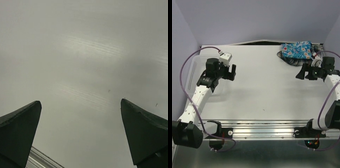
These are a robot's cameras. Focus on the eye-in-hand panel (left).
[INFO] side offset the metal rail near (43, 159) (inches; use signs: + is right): -4.6
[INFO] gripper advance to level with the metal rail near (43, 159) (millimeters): 9
